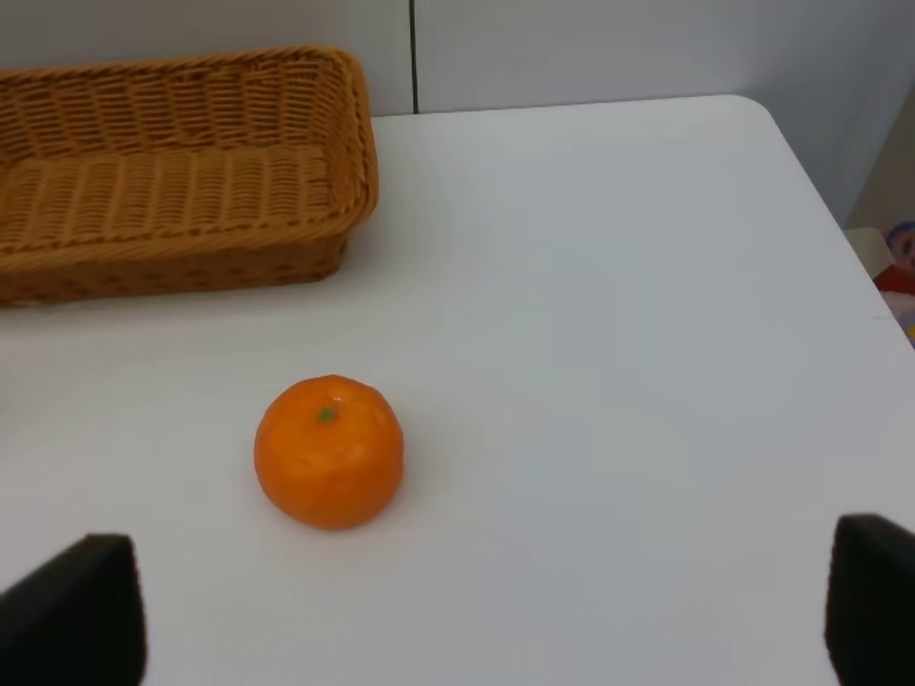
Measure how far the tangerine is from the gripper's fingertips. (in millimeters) 276 mm from the fingertips.
